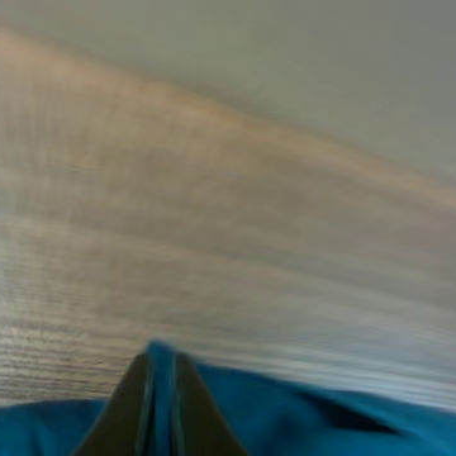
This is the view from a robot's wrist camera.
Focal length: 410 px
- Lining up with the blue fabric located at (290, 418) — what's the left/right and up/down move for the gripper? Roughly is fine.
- 56 mm to the right / 85 mm down.
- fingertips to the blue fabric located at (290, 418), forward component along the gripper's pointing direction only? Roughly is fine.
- About 57 mm.
